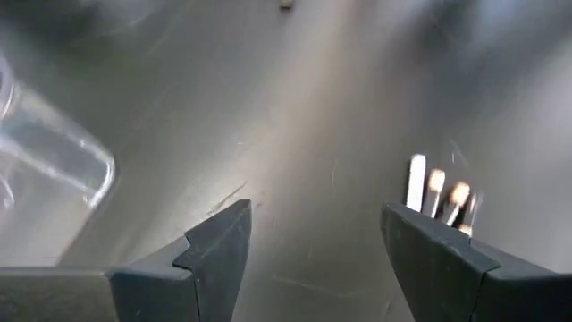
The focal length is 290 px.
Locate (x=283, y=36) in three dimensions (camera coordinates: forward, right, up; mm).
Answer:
(260, -4, 115)

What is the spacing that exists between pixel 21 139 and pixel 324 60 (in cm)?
25.1

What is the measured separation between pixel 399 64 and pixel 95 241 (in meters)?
0.27

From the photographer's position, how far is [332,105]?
235 millimetres

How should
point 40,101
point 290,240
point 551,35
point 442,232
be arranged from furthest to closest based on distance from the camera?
1. point 551,35
2. point 40,101
3. point 290,240
4. point 442,232

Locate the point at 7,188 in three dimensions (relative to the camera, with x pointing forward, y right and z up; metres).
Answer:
(0.210, -0.205, -0.018)

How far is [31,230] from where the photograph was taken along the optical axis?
0.658 ft

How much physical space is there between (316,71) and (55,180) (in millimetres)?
220

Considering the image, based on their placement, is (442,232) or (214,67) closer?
(442,232)

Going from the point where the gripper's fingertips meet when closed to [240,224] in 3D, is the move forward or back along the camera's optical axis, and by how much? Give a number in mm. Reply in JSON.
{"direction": "back", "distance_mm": 20}

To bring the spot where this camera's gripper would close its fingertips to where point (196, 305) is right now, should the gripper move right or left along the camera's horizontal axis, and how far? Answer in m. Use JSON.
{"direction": "left", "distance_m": 0.029}

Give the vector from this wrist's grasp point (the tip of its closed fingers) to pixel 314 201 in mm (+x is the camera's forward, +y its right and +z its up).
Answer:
(99, 8, -8)

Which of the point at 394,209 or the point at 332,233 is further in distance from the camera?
the point at 332,233

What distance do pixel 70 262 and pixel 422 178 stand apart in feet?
0.83

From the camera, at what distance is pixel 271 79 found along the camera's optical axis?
0.24 metres

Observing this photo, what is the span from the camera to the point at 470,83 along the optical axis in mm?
247

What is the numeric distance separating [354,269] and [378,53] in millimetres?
183

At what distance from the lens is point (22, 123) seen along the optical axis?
22.6cm

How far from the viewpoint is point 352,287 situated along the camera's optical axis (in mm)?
191

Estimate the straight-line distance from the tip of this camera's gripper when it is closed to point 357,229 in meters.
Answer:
0.10

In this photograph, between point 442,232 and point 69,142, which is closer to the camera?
point 442,232

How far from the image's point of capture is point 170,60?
0.25 meters

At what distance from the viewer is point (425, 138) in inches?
8.95

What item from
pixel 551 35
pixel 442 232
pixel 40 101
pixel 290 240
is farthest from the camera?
pixel 551 35

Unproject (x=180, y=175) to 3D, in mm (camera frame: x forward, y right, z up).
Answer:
(216, -80, -9)

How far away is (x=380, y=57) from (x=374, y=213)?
0.452 feet

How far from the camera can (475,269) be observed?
0.191ft
